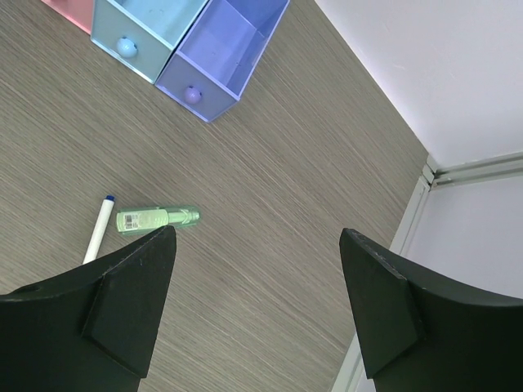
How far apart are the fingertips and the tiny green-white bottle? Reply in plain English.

20.4 cm, roughly.

